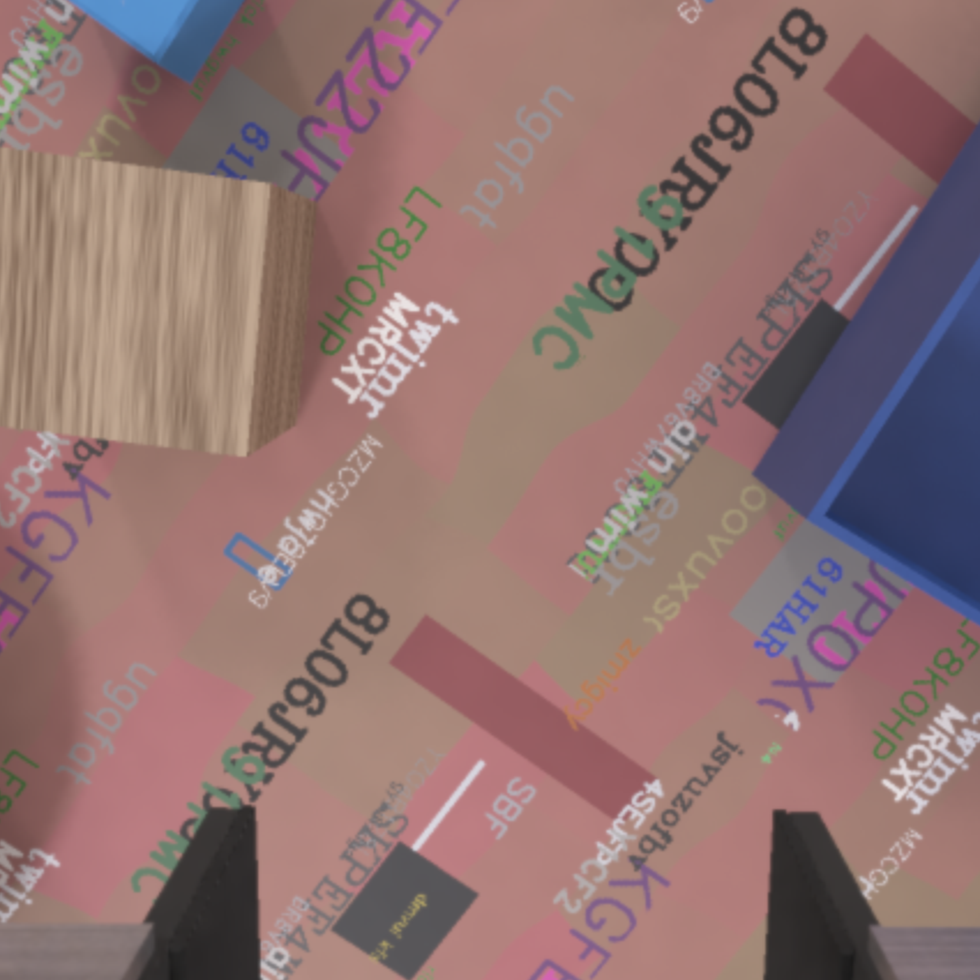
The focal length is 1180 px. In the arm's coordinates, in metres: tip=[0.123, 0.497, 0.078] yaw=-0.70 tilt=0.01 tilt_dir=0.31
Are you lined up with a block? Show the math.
Block: pixel (141, 303)
Spot straight below the gripper: (516, 576)
Gap right in the image ~ -0.066 m
Gap up in the image ~ 0.060 m
Image right, in the arm's axes = (cos(yaw), sin(yaw)) = (cos(-0.70), sin(-0.70)) = (0.765, -0.644)
Image up, in the arm's axes = (-sin(yaw), cos(yaw)) = (0.644, 0.765)
Move = gap right * image right + gap up * image up = -0.066 * (0.765, -0.644) + 0.060 * (0.644, 0.765) = (-0.012, 0.088) m
Goal = tip + move = (0.123, 0.497) + (-0.012, 0.088) = (0.111, 0.585) m
Length of the move = sqrt((-0.012)**2 + 0.088**2) = 0.089 m
Lined up (within 0.02 m)? 0.089 >= 0.02, so no
